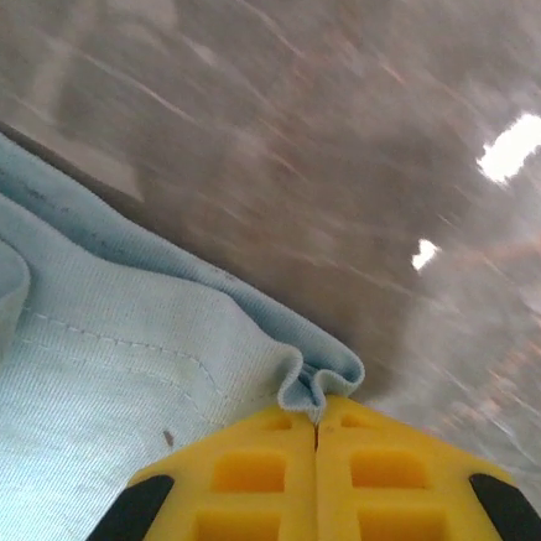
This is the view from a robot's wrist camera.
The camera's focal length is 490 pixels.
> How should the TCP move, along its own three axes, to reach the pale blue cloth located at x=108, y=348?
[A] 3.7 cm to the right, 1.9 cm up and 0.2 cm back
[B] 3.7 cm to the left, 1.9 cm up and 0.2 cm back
[B] 3.7 cm to the left, 1.9 cm up and 0.2 cm back
